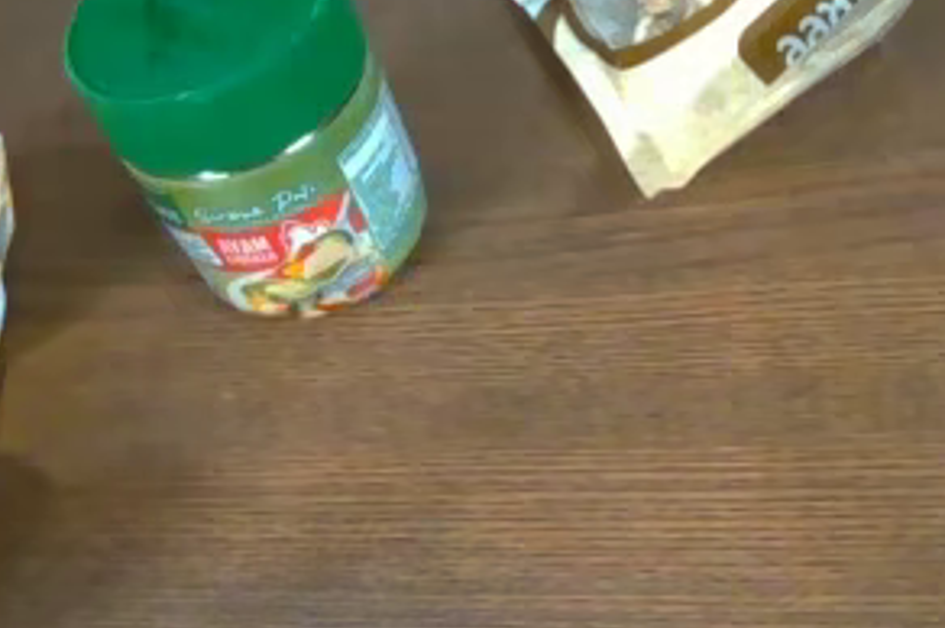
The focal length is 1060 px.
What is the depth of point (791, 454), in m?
0.235
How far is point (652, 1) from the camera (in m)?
0.302
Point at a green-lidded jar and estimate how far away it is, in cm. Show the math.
Pixel: (218, 59)
Edges: (138, 175), (378, 68)
Span in the image = √((378 − 138)² + (175 − 68)²) = 263 px
Real span ≈ 6.0 cm
Distance = focal length × real span ÷ span in the image = 1060 × 6.0 ÷ 263 = 24.2 cm
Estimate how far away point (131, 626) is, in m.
0.240
